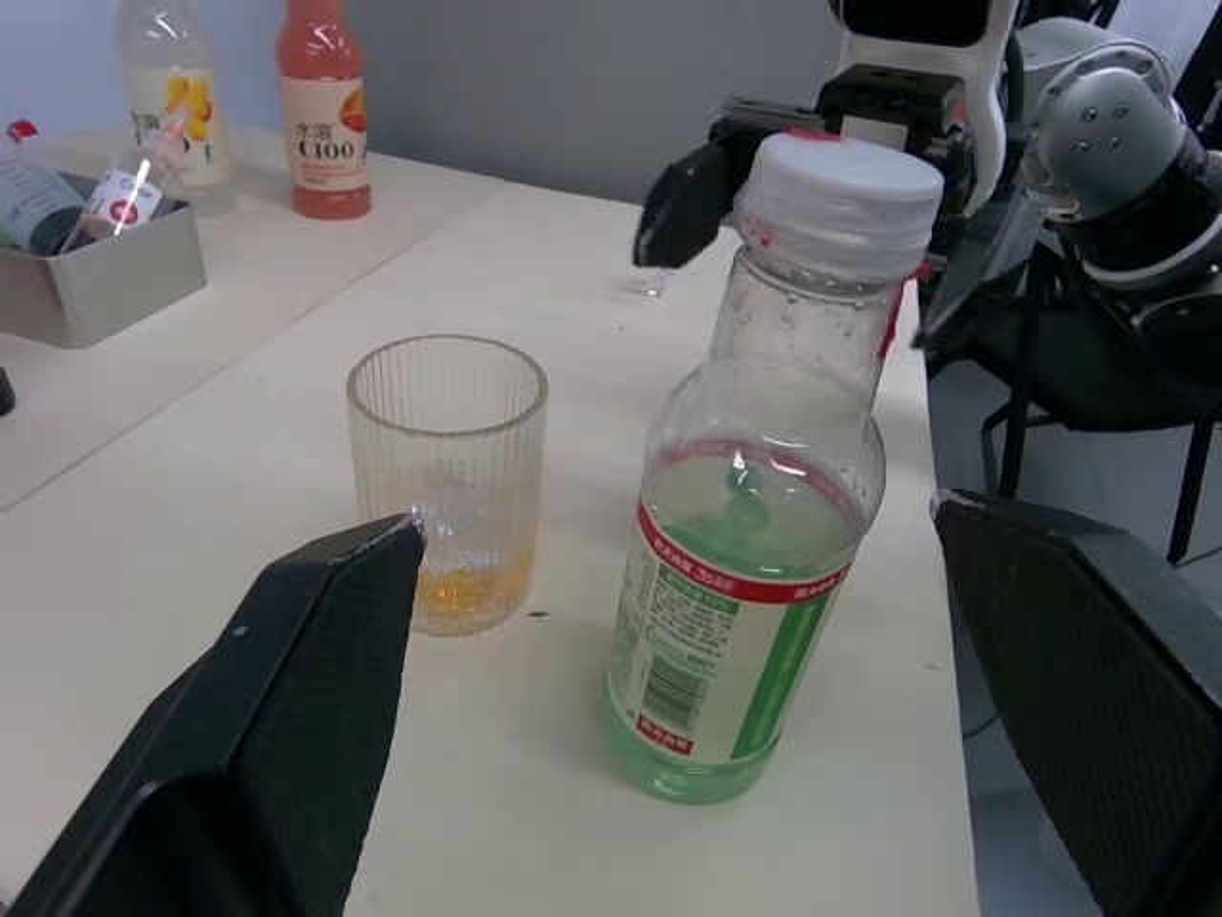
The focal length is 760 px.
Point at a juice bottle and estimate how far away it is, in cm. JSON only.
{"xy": [319, 58], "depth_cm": 55.4}
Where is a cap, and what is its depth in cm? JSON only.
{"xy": [837, 205], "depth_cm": 14.7}
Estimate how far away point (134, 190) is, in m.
0.43
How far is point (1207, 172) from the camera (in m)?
0.29
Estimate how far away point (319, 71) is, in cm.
55.6
